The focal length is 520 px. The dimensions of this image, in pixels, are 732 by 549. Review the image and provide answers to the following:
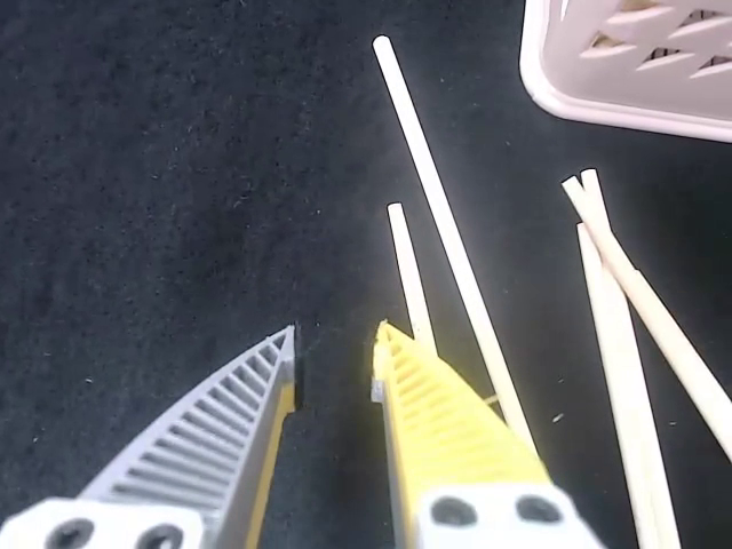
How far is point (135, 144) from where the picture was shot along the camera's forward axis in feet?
0.559

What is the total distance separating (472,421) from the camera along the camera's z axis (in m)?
0.092

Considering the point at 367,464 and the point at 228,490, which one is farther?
the point at 367,464

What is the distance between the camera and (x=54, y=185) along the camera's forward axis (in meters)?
0.168

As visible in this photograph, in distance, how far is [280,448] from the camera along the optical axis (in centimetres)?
15.3

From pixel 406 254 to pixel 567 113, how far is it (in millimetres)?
69

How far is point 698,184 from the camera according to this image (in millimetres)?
169

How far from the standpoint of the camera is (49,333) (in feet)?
0.521

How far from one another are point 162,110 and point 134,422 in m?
0.099

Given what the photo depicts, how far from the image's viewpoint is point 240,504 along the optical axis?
8.9 centimetres

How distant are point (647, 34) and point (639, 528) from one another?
0.135 m

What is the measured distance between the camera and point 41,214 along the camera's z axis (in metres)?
0.166

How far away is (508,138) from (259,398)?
116 mm

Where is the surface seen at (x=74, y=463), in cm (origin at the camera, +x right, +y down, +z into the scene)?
(-8.1, 5.7, 15.1)

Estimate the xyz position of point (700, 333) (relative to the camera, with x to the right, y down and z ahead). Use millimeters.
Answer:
(106, 20, 160)

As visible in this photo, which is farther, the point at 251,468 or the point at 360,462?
the point at 360,462

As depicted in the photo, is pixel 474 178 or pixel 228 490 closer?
pixel 228 490
